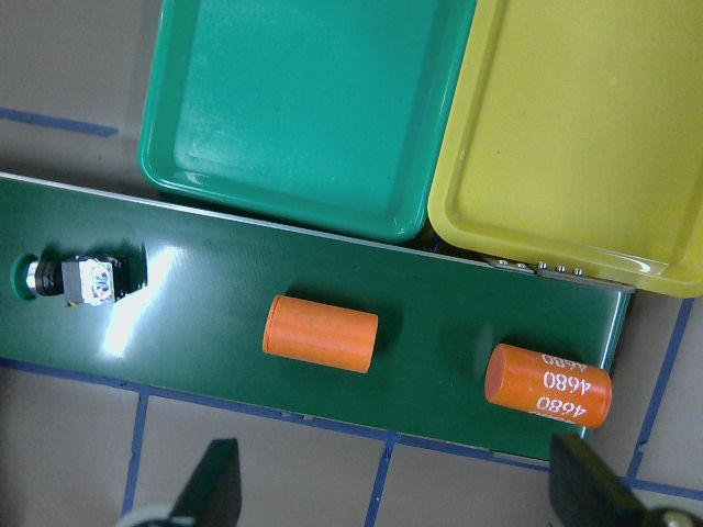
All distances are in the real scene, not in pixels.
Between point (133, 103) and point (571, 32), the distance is 0.387 m.
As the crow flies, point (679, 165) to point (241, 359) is 0.415 m.
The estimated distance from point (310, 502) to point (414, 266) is 0.281 m.
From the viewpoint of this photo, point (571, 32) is 0.434 m away.
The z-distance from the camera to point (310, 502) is 0.515 m.
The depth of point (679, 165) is 0.450 m.
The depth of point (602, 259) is 0.446 m.
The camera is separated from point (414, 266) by 0.399 m.
